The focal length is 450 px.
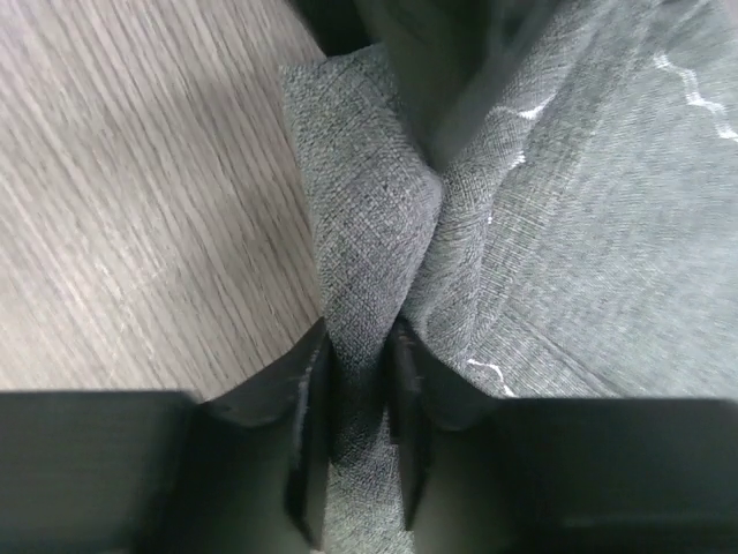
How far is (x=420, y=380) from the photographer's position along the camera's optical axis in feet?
0.300

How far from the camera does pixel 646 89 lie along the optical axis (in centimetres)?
17.4

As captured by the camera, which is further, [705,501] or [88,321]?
[88,321]

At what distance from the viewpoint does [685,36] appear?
171 millimetres

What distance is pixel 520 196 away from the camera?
6.55 inches

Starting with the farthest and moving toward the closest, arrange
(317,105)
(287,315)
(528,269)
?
(528,269) → (287,315) → (317,105)

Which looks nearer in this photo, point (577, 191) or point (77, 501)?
point (77, 501)

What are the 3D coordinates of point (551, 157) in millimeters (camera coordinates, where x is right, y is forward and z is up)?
(67, 167, 44)

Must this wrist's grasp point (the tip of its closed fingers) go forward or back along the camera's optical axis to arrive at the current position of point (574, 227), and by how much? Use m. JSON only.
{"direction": "forward", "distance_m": 0.026}

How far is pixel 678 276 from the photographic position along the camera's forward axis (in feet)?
0.635

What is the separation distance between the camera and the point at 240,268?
5.58 inches

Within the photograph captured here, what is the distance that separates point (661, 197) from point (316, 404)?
17.6cm

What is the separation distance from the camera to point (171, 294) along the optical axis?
0.137 metres

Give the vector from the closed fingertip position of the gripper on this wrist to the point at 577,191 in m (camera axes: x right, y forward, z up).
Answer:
(0.082, 0.024, 0.051)

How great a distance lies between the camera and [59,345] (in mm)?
130

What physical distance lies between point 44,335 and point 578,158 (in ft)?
0.618

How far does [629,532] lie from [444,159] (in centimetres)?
9.1

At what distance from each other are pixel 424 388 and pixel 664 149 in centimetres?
16.3

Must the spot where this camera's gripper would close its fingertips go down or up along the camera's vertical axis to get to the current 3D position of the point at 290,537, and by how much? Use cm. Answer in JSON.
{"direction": "down", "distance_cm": 2.5}

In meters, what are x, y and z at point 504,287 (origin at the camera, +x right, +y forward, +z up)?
(0.050, 0.169, -0.004)

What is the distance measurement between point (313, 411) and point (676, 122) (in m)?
0.191

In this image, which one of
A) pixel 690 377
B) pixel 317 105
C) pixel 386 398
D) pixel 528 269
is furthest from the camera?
pixel 690 377

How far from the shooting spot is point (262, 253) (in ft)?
0.469

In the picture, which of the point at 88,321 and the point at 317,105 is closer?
the point at 317,105

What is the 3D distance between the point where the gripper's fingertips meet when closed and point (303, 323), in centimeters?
2.0

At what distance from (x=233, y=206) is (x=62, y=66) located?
57mm

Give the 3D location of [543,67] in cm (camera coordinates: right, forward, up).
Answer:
(5.9, 15.2, 7.1)
